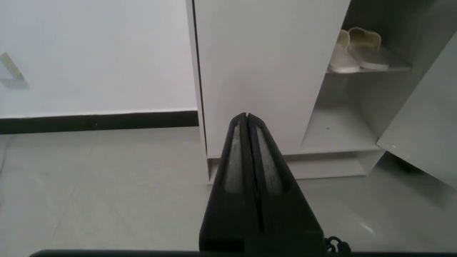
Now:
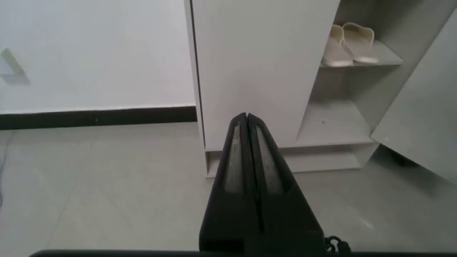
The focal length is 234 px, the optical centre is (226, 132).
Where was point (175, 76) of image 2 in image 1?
[176, 80]
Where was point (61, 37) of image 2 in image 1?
[60, 41]
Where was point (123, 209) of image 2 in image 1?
[122, 217]
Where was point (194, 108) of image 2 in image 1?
[196, 112]
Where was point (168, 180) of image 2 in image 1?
[169, 187]
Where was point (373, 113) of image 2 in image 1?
[380, 120]
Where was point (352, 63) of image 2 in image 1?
[359, 70]
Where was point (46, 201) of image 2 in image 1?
[44, 208]
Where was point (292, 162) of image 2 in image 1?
[295, 168]
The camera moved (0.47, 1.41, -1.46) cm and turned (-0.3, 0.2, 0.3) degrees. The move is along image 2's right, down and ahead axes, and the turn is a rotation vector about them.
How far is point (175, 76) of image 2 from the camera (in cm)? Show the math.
Match in image 1: (176, 80)
Lens distortion: small
Without the rotation = (176, 80) rotated by (0.3, -0.2, -0.3) degrees = (175, 79)
Parallax in y = 79 − 76 = 3 px, too small to triangulate
Depth ≈ 71.4 cm
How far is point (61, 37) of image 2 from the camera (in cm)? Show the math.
Match in image 1: (60, 41)
Lens distortion: small
Without the rotation = (60, 41) rotated by (0.3, -0.2, -0.3) degrees = (58, 40)
Parallax in x = 58 − 61 = -3 px, too small to triangulate
Depth ≈ 60.9 cm
